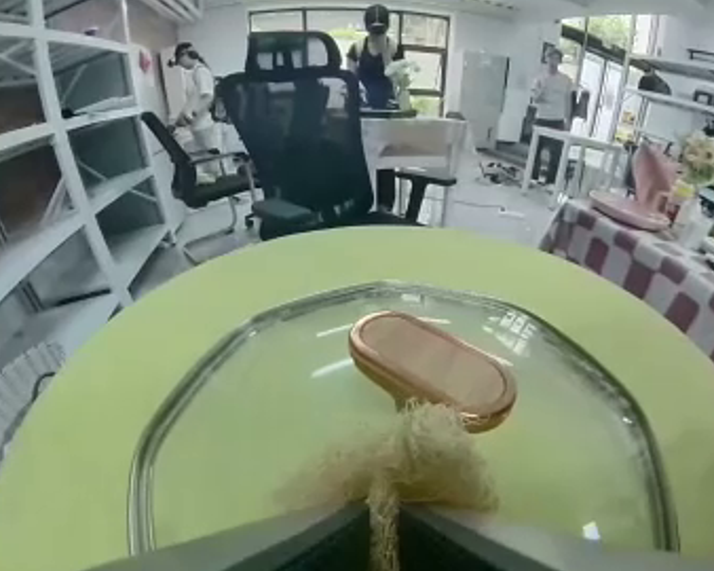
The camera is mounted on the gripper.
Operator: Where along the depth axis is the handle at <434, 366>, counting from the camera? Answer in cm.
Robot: 11.6 cm.
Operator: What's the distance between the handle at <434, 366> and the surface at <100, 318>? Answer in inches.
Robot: 68.2 in.
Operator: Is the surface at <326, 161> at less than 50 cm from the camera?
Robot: No.
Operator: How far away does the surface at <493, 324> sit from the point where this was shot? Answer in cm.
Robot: 24.2 cm.
